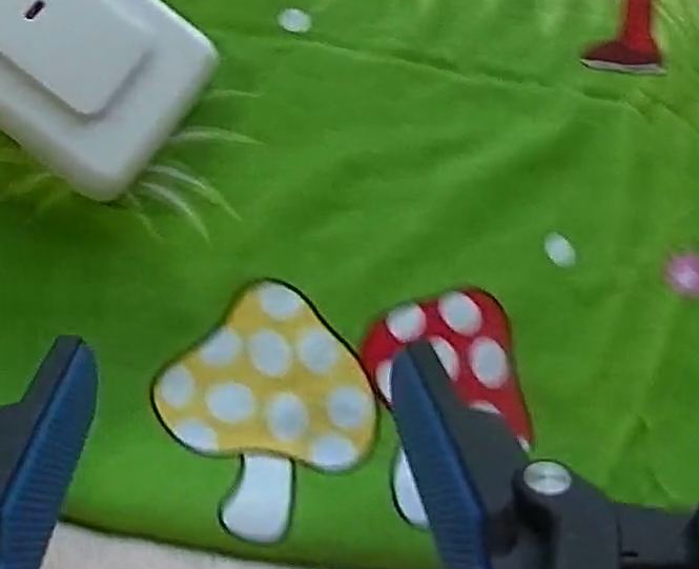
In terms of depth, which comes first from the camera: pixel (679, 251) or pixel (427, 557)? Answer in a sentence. The closer one is pixel (427, 557).
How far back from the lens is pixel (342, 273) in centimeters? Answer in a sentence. I'd estimate 19.8 cm.
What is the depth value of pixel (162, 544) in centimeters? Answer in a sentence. Pixel (162, 544) sits about 17.0 cm away.
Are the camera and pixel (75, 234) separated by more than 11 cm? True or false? true
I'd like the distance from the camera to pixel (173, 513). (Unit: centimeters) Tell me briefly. 17.2 cm from the camera.
